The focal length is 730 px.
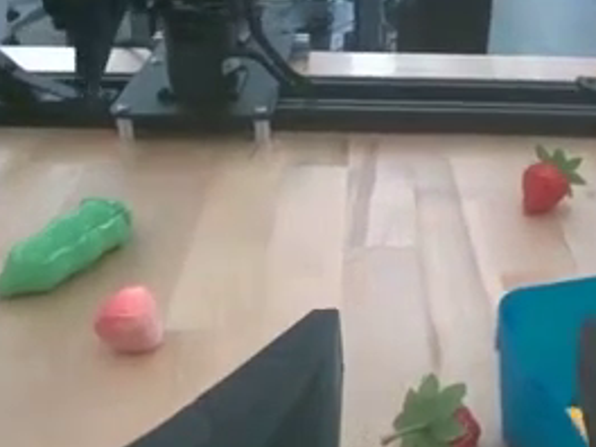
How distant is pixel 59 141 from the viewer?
604 mm

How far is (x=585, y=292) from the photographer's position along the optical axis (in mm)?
313

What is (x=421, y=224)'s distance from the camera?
0.479 metres

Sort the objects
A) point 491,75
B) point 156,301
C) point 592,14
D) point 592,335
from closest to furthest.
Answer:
point 592,335, point 156,301, point 491,75, point 592,14

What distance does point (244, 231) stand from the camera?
18.88 inches

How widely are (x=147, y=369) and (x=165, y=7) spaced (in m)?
0.303

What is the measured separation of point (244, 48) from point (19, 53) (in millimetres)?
234

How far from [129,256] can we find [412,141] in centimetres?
24.3

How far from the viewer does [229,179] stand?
540 mm

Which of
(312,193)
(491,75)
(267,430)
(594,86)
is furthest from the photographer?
(491,75)

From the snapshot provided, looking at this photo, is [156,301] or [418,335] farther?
[156,301]

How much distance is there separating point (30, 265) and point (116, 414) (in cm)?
11.5

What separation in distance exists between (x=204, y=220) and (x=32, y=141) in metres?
0.194

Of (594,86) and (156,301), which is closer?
(156,301)

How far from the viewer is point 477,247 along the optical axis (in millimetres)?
453

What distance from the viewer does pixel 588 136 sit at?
0.577 metres

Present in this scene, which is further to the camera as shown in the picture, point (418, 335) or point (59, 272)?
point (59, 272)

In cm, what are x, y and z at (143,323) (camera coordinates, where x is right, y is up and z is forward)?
(-7.5, -5.0, 37.5)

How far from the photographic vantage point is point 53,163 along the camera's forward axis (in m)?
0.570

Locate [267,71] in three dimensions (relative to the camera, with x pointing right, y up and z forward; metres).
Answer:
(-0.024, 0.130, 0.639)

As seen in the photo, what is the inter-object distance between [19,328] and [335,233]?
189 mm

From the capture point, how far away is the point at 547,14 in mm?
3692

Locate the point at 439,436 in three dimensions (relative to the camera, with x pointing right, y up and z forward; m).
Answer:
(0.059, -0.089, 0.299)
